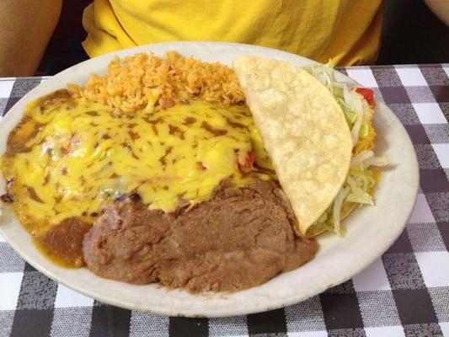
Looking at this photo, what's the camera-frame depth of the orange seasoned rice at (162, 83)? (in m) 0.598 m
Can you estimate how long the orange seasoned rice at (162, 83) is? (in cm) 13.3 cm
